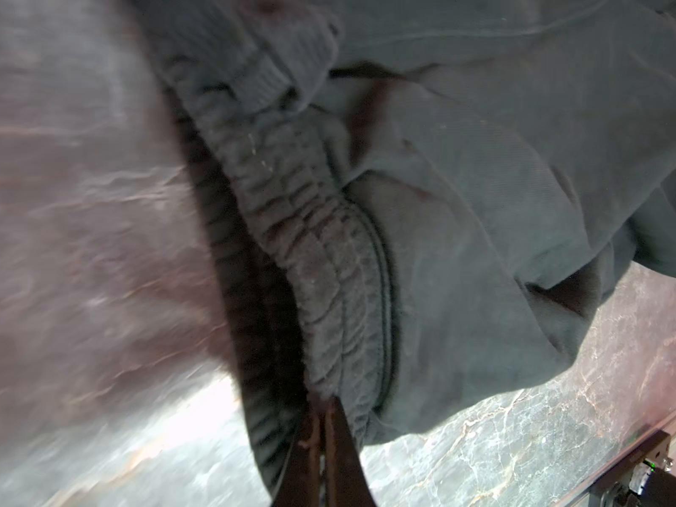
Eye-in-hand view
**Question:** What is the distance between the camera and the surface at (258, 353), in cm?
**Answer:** Approximately 12.3 cm.

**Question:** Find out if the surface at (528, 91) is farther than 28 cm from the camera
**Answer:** No.

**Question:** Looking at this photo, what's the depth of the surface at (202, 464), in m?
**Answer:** Approximately 0.118 m.

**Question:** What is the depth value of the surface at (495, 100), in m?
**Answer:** Approximately 0.148 m.

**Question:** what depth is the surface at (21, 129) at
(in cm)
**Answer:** Approximately 7.9 cm.

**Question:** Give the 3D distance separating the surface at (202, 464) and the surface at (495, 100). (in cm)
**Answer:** Approximately 20.9 cm.

